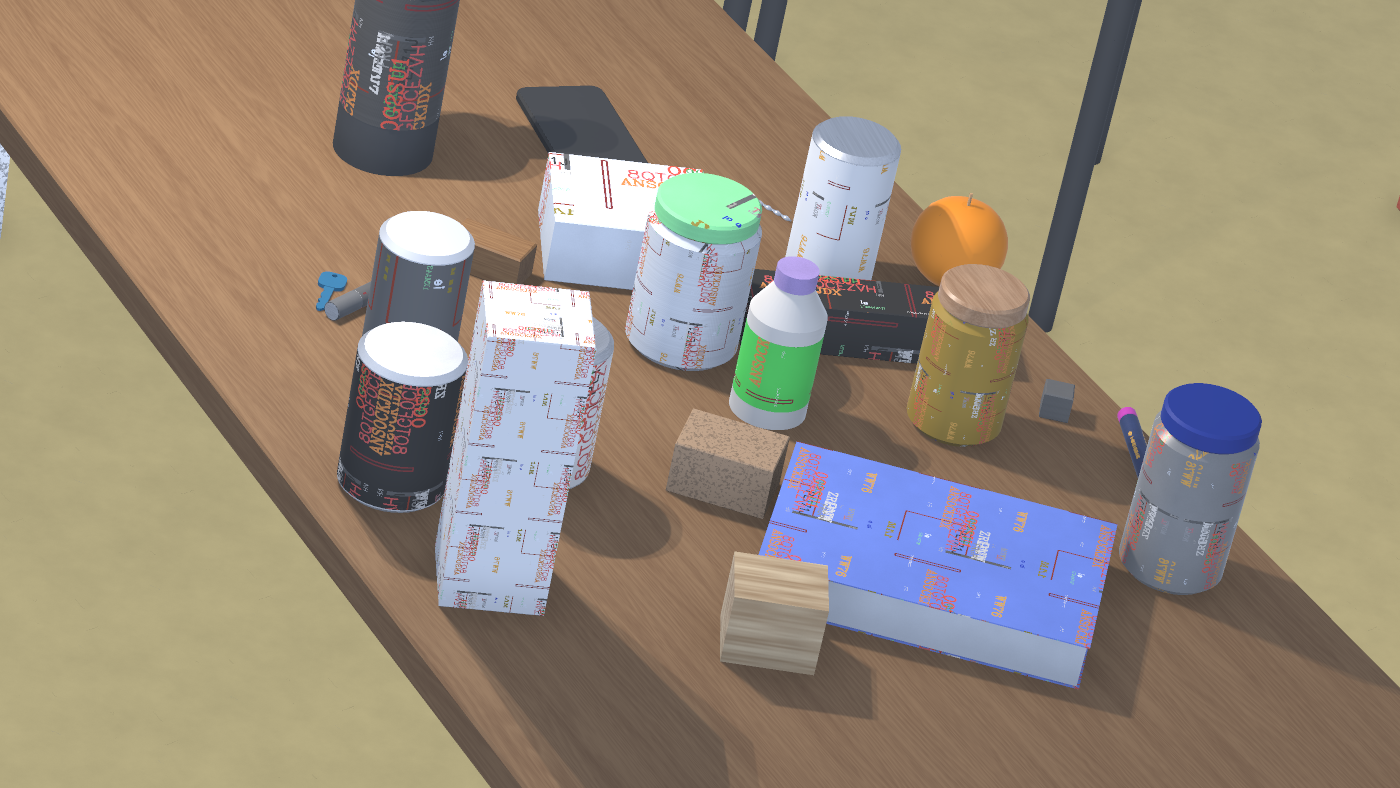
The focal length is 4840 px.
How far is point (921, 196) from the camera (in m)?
5.25
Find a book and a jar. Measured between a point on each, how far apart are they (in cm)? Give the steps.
Book: at (945, 563), depth ≈ 324.5 cm
Jar: at (695, 272), depth ≈ 340.2 cm
Gap across the image ≈ 26.0 cm
Depth gap = 340.2 − 324.5 = 15.7 cm
Straight-line distance = √(gap across the image² + depth gap²) = √(26.0² + 15.7²) = 30.4 cm
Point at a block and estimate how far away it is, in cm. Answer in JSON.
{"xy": [500, 254], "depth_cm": 349.0}
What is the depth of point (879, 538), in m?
3.26
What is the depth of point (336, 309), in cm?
341.9
